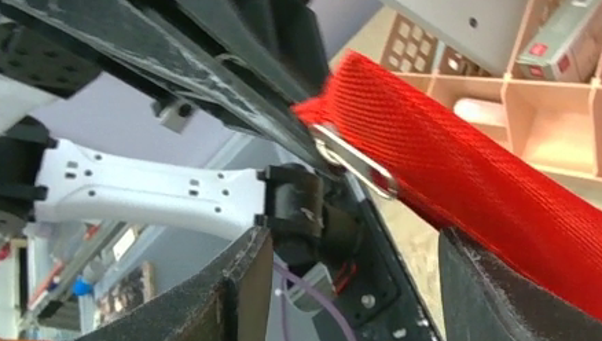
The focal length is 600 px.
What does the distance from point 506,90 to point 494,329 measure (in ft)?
1.491

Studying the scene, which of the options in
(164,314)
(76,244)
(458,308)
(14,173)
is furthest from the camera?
(76,244)

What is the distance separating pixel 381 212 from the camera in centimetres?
67.6

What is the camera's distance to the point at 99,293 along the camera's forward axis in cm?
104.2

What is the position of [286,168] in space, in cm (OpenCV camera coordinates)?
(-1.3, -0.2, 59.9)

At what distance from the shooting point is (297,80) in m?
0.173

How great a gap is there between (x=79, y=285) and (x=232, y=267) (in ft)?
3.438

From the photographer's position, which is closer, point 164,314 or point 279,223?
point 164,314

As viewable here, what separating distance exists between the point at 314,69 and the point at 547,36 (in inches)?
14.88

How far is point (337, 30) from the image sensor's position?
816 mm

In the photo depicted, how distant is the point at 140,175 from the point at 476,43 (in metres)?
0.321

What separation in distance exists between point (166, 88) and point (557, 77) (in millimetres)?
380

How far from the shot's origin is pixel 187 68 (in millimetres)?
177

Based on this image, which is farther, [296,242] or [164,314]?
[296,242]

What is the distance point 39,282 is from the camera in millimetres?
1343

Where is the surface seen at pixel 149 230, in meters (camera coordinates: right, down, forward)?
(-0.245, 0.098, 1.006)

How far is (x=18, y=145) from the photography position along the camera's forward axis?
0.509 m

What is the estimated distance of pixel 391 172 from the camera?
0.464ft

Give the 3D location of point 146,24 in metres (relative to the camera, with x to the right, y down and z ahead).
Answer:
(-0.044, -0.042, 0.177)

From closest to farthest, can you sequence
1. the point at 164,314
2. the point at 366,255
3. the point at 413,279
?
the point at 164,314, the point at 413,279, the point at 366,255

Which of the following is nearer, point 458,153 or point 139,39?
point 458,153

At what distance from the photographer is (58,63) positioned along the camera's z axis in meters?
0.324
